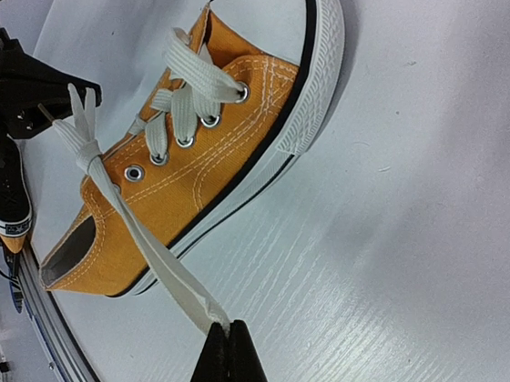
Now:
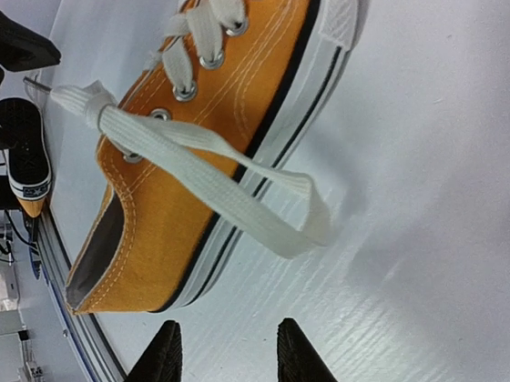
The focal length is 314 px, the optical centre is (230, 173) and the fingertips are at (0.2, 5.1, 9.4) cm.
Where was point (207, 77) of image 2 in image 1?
[178, 152]
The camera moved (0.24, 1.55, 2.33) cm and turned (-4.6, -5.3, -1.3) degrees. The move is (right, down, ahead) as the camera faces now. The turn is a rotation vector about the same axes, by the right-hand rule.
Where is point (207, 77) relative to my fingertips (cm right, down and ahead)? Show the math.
Match in image 1: (178, 152)
Lens distortion: small
Without the rotation = (178, 152) rotated by (4.6, 5.3, 1.3) degrees = (208, 126)
Shift in y = 126 - 77 = 49 px
Pixels from centre = 126 - 173 = -47 px
Depth = (focal length * move down - pixels from centre * move ahead) / shift = (314 * 1.55 - (-47) * 2.33) / 49 = (486.7 - (-109.51)) / 49 = 596.21 / 49 = 12.2 cm
Right of the camera = (x - centre x) * depth / focal length = (207 - 230) * 12.2 / 314 = -0.9 cm
Down from the camera = (y - centre y) * depth / focal length = (77 - 173) * 12.2 / 314 = -3.7 cm
From the fingertips = (right, down, depth) - fingertips = (-0.9, -3.7, 12.2) - (0.2, 5.1, 9.4) = (-1.1, -8.8, 2.8) cm
Would closing now pinch that exact spot? no
